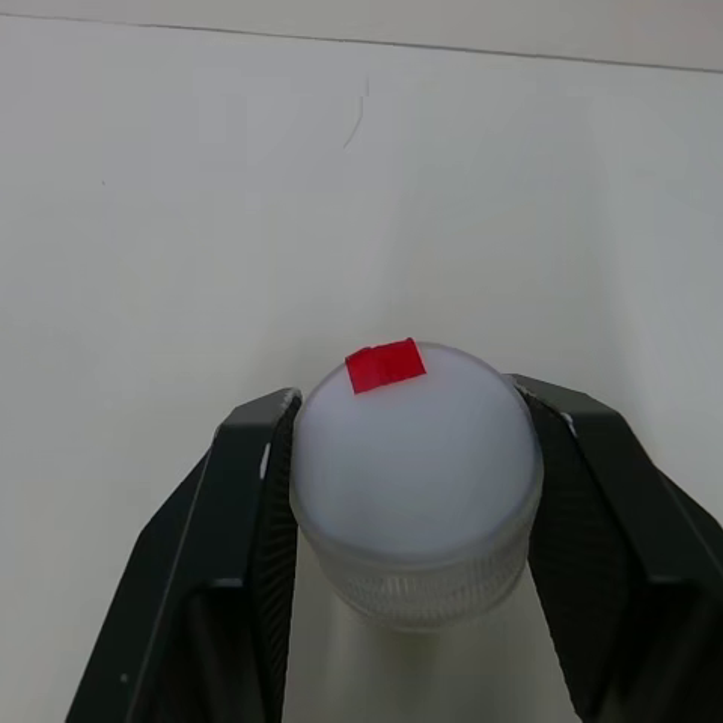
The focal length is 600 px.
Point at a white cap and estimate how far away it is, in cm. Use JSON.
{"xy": [414, 476], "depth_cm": 7.5}
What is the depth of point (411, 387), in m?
0.082
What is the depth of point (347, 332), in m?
0.124
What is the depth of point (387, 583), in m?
0.074
